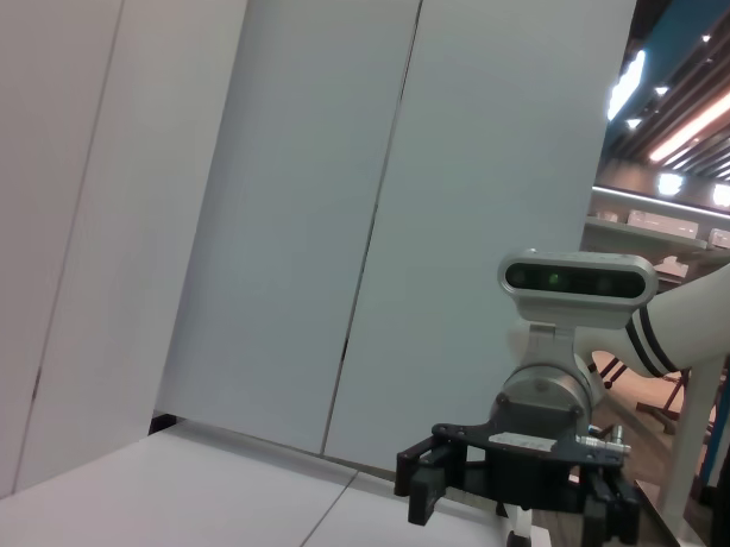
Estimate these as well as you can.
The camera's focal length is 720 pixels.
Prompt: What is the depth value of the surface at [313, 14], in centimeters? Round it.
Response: 132 centimeters.

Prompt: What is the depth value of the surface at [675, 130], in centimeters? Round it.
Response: 673 centimeters.

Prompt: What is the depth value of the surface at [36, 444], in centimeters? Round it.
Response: 104 centimeters.

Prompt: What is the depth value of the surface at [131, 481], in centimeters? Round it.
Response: 116 centimeters.

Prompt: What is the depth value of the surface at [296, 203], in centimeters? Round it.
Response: 134 centimeters.

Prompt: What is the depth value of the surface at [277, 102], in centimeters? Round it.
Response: 134 centimeters.

